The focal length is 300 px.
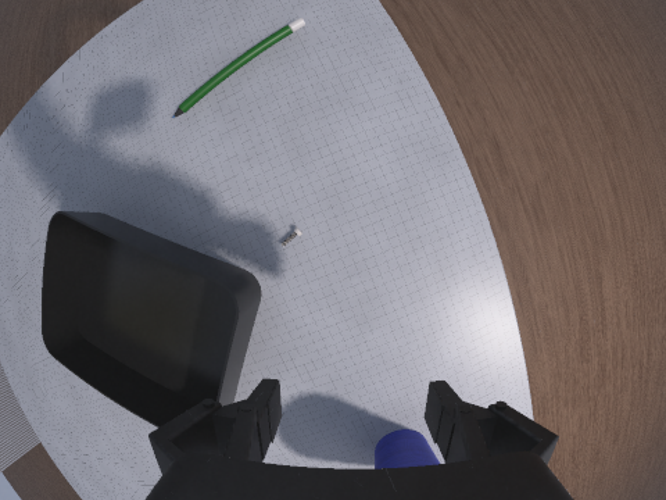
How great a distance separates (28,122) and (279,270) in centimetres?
43.0

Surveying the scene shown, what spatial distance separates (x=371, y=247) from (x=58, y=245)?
29.6 cm

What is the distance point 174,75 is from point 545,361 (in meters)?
1.372

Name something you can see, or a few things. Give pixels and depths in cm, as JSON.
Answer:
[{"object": "bolt", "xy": [292, 236], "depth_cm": 23.8}, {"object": "bin", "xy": [144, 315], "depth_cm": 24.9}, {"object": "pen", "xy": [237, 64], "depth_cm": 22.7}]

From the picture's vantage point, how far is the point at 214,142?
24.0cm

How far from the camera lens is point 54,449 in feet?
0.914

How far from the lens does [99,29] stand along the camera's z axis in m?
0.916

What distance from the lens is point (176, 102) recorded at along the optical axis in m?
0.239

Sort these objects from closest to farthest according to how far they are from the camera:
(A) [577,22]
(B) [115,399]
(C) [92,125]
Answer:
(B) [115,399] → (C) [92,125] → (A) [577,22]

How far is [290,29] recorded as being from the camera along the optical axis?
22.4 centimetres

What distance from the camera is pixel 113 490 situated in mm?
277

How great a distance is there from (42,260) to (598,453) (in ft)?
7.550

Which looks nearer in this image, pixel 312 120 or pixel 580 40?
pixel 312 120

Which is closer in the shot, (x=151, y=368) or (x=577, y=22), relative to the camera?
(x=151, y=368)

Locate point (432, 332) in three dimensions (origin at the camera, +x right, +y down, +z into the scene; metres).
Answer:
(0.085, 0.070, 0.244)

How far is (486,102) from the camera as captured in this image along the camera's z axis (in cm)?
89.6

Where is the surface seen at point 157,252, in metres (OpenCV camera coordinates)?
(-0.128, 0.001, 0.197)

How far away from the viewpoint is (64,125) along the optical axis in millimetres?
244
